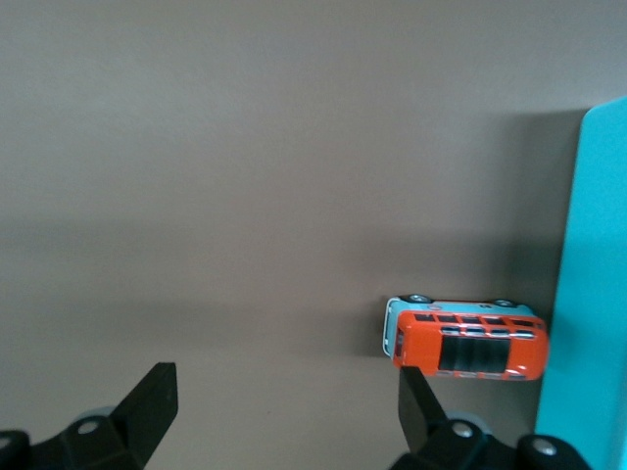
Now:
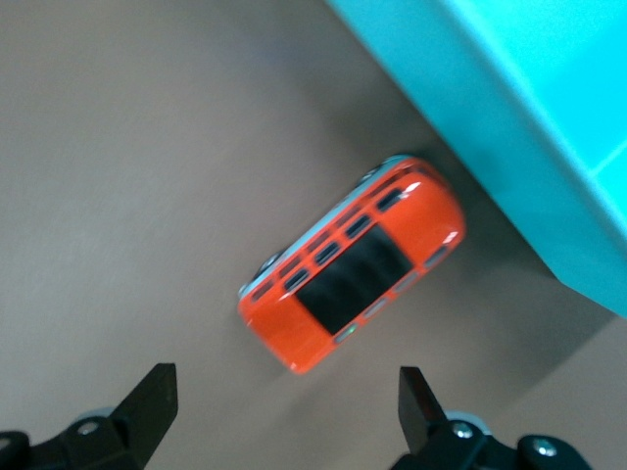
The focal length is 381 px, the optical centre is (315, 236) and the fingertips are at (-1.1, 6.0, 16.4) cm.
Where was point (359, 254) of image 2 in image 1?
[490, 346]
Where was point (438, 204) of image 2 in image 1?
[539, 355]
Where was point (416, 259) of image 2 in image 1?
[507, 371]
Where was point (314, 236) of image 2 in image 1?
[468, 315]
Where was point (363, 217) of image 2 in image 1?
[505, 330]
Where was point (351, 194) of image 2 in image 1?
[491, 306]
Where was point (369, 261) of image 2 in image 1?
[491, 353]
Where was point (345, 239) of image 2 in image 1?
[489, 332]
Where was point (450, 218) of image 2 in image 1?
[537, 366]
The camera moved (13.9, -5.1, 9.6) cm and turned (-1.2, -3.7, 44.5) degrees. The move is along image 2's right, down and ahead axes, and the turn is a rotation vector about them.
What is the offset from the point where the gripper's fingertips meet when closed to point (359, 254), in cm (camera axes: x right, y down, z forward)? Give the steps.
In image 1: (490, 346)
Lens distortion: small
Corrected for the turn = (490, 346) rotated by (1.2, 3.7, -44.5) degrees = (544, 174)
Parallax in x = 544 - 359 = 185 px
Pixels from centre = 544 - 315 = 229 px
Depth = (focal length · move right - pixels from centre · move ahead) / parallax = (381 · 13.9 - 229 · 9.6) / 185 = (5295.9 - 2198.4) / 185 = 3097.5 / 185 = 16.7 cm
Right of the camera = (x - centre x) · depth / focal length = (359 - 315) · 16.7 / 381 = 1.9 cm
Down from the camera = (y - centre y) · depth / focal length = (254 - 236) · 16.7 / 381 = 0.8 cm
From the fingertips = (right, down, depth) - fingertips = (1.9, 0.8, 16.7) - (-1.1, 6.0, 16.4) = (3.0, -5.2, 0.3) cm
Would closing now pinch that exact spot? no
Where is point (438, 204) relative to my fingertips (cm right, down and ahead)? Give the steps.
In image 1: (539, 355)
Lens distortion: small
Corrected for the turn = (539, 355) rotated by (1.2, 3.7, -44.5) degrees = (589, 144)
Parallax in x = 589 - 438 = 151 px
Pixels from centre = 589 - 315 = 274 px
Depth = (focal length · move right - pixels from centre · move ahead) / parallax = (381 · 13.9 - 274 · 9.6) / 151 = (5295.9 - 2630.4) / 151 = 2665.5 / 151 = 17.7 cm
Right of the camera = (x - centre x) · depth / focal length = (438 - 315) · 17.7 / 381 = 5.7 cm
Down from the camera = (y - centre y) · depth / focal length = (204 - 236) · 17.7 / 381 = -1.5 cm
From the fingertips = (right, down, depth) - fingertips = (5.7, -1.5, 17.7) - (-1.1, 6.0, 16.4) = (6.8, -7.5, 1.3) cm
Would closing now pinch that exact spot? no
